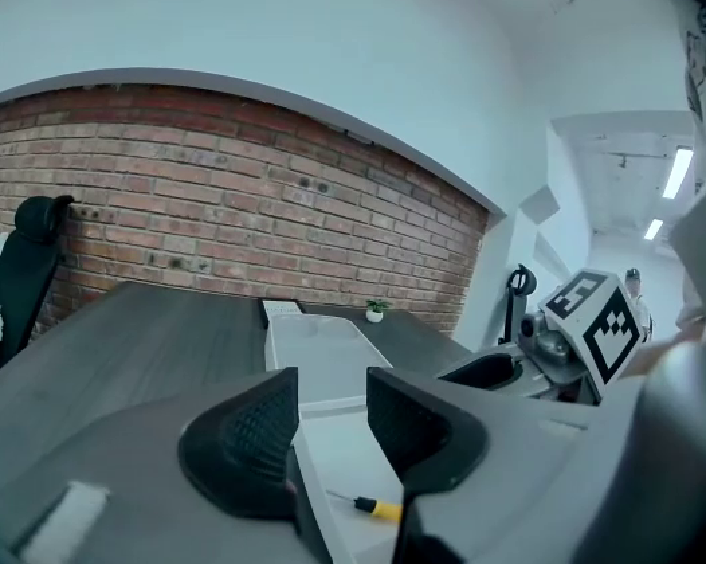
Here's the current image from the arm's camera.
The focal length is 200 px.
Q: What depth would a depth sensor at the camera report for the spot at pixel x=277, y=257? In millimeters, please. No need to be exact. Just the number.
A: 666
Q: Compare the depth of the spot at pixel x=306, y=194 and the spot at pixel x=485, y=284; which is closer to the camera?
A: spot at pixel x=306, y=194
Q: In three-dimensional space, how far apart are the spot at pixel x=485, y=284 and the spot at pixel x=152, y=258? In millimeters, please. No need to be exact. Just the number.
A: 1584
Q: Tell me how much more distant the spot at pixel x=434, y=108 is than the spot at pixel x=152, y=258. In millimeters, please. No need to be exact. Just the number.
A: 141
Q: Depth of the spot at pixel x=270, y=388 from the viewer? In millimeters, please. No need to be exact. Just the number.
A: 76
